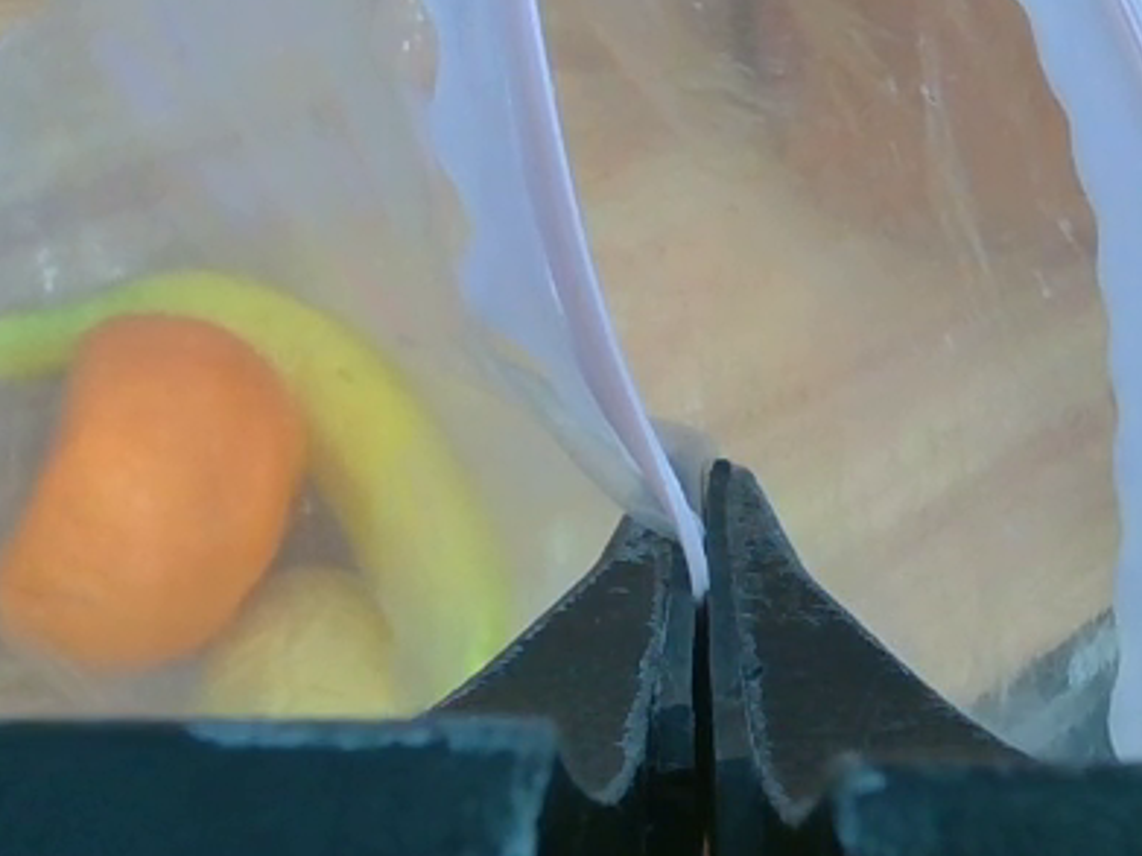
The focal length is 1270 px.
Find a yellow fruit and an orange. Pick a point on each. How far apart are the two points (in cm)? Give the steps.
Yellow fruit: pixel (302, 655), depth: about 36.1 cm
Orange: pixel (162, 495), depth: about 34.0 cm
Offset across the image: about 5.8 cm
Depth offset = 36.1 - 34.0 = 2.1 cm
Total distance = sqrt(offset across the image^2 + depth offset^2) = sqrt(5.8^2 + 2.1^2) = 6.2 cm
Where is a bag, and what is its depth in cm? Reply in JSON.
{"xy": [594, 48], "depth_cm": 44.1}
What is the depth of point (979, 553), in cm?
48.8
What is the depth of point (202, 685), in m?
0.35
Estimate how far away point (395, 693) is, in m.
0.37
